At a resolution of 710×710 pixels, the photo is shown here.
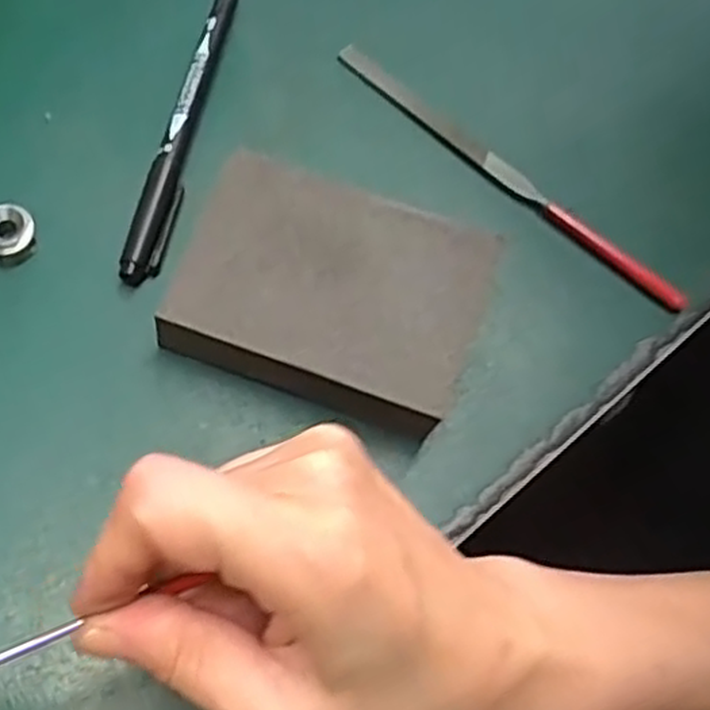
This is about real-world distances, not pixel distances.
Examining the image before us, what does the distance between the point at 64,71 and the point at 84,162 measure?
0.146ft

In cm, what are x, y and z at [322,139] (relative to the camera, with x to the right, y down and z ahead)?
(-1.4, -8.1, 33.0)

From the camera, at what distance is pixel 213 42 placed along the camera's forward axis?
12.77 inches

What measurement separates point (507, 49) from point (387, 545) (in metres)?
0.24

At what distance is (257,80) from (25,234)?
110 mm

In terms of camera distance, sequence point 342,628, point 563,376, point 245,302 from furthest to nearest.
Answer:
point 563,376, point 245,302, point 342,628

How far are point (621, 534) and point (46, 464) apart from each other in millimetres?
557

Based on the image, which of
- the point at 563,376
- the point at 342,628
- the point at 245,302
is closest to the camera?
the point at 342,628

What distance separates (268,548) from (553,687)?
85 mm

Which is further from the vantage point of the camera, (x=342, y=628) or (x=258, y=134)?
(x=258, y=134)

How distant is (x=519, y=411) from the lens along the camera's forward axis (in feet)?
0.98

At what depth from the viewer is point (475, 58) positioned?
0.35m

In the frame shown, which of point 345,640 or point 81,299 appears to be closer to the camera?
point 345,640

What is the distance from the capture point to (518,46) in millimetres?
352

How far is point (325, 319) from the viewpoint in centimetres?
27.2

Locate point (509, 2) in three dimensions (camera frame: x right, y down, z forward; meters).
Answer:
(0.058, -0.140, 0.366)

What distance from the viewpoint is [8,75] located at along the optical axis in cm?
31.9

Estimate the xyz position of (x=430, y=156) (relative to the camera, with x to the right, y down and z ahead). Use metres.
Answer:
(0.026, -0.073, 0.330)

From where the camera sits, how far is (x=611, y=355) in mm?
311

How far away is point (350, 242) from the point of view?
0.924 feet

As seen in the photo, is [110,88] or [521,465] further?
[110,88]

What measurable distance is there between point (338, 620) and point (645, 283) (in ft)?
0.66

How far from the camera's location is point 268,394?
0.29 metres
